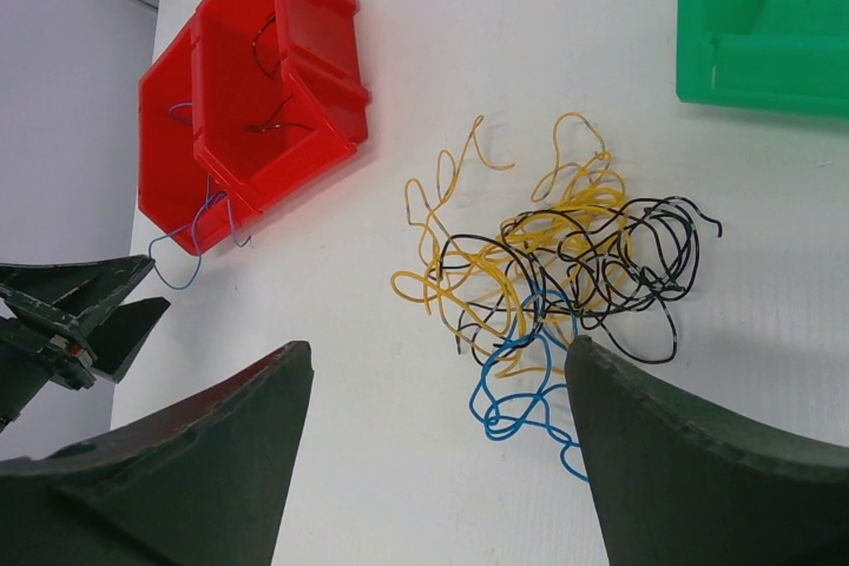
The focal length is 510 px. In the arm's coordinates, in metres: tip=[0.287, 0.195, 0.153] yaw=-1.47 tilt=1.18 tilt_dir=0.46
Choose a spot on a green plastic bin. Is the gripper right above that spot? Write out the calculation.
Green plastic bin: pixel (829, 58)
Where the gripper would land: (618, 357)
Offset right in the image ≈ 0.098 m
Offset up in the image ≈ 0.102 m
Image right, in the arm's axes = (cos(yaw), sin(yaw)) = (cos(-1.47), sin(-1.47)) = (0.101, -0.995)
Image up, in the arm's axes = (-sin(yaw), cos(yaw)) = (0.995, 0.101)
Move = offset right × image right + offset up × image up = 0.098 × (0.101, -0.995) + 0.102 × (0.995, 0.101) = (0.111, -0.087) m
Goal = tip + move = (0.287, 0.195) + (0.111, -0.087) = (0.398, 0.108) m
Distance to move = √(0.111² + (-0.087)²) = 0.141 m
Lined up (within 0.02 m)? 0.141 ≥ 0.02, so no
